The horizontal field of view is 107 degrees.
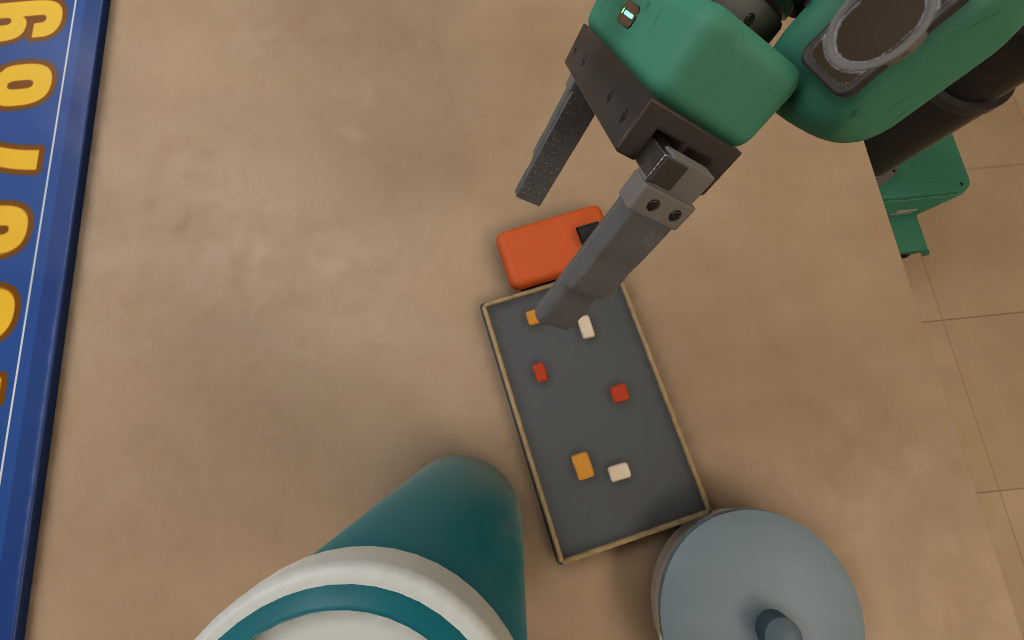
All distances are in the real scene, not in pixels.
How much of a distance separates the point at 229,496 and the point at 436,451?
6.80 inches

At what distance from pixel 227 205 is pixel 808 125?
44.4 cm

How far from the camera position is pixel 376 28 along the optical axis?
1.318 ft

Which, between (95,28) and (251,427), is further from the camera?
(95,28)

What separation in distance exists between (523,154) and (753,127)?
0.263m

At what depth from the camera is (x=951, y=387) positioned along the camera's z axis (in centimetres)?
102.4

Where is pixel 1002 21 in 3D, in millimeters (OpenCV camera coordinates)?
(142, -86, 109)

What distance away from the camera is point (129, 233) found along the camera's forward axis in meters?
0.358

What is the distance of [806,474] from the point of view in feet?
1.018

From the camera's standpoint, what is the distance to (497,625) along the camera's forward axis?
10.6 cm

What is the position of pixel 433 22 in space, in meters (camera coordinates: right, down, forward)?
(-0.084, -0.317, 0.403)

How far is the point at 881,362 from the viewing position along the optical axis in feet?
1.074

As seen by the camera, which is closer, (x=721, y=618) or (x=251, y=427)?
(x=721, y=618)

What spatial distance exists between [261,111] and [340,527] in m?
0.403

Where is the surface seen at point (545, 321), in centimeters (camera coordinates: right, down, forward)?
(1.7, 0.1, 19.0)

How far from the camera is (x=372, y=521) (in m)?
0.150

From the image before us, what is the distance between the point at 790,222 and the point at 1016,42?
0.640 metres

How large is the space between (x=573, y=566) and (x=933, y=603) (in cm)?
27.7

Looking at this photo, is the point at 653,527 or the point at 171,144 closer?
the point at 653,527

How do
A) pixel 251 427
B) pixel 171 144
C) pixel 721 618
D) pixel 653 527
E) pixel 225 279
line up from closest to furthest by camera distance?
pixel 721 618, pixel 653 527, pixel 251 427, pixel 225 279, pixel 171 144

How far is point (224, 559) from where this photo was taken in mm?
302

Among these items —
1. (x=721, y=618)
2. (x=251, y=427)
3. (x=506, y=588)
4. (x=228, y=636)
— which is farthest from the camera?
(x=251, y=427)

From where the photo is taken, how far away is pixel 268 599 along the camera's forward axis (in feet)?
0.332
